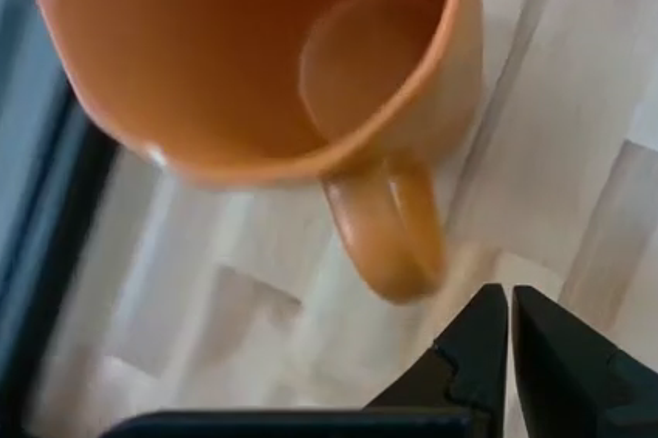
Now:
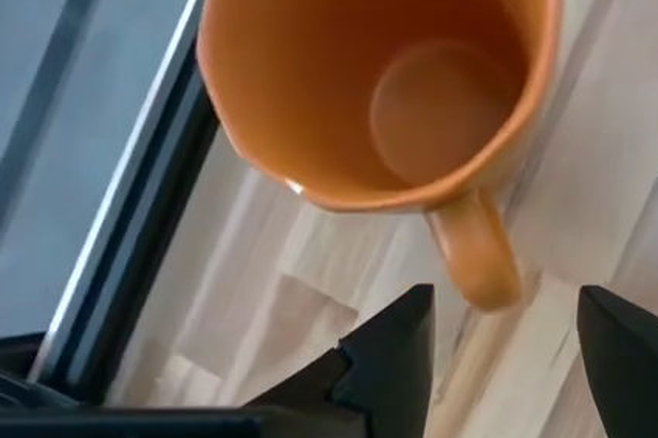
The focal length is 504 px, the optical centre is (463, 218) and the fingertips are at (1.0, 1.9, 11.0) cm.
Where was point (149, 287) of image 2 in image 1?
[69, 283]
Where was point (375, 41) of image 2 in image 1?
out of view
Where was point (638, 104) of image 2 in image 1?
[601, 60]
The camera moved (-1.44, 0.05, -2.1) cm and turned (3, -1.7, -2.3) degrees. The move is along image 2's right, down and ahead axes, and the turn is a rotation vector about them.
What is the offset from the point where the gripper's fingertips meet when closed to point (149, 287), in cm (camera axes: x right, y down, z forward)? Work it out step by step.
Match in image 1: (69, 283)
Lens distortion: small
With the camera's turn undone = (69, 283) rotated by (-3, 1.7, 2.3) degrees = (87, 293)
Shift in x = 87 - 149 = -62 px
Pixels from centre = 87 - 463 = -376 px
Depth = (focal length × move right - pixels from centre × move ahead) / shift = (504 × (-1.44) - (-376) × (-2.1)) / (-62) = (-725.76 - 789.6) / (-62) = -1515.36 / (-62) = 24.4 cm
Right of the camera = (x - centre x) × depth / focal length = (149 - 463) × 24.4 / 504 = -15.2 cm
Down from the camera = (y - centre y) × depth / focal length = (287 - 218) × 24.4 / 504 = 3.3 cm
From the fingertips = (right, down, depth) - fingertips = (-15.2, 3.3, 24.4) - (1.0, 1.9, 11.0) = (-16.2, 1.4, 13.4) cm
Is that point where the fingertips would close? no
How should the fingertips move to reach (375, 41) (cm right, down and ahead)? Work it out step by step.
Match in image 1: out of view, so can't triangulate
Depth ≈ 19.6 cm
Right of the camera = (x - centre x) × depth / focal length = (375 - 463) × 19.6 / 504 = -3.4 cm
Down from the camera = (y - centre y) × depth / focal length = (41 - 218) × 19.6 / 504 = -6.9 cm
From the fingertips = (right, down, depth) - fingertips = (-3.4, -6.9, 19.6) - (1.0, 1.9, 11.0) = (-4.4, -8.8, 8.6) cm
Is that point where the fingertips would close? no
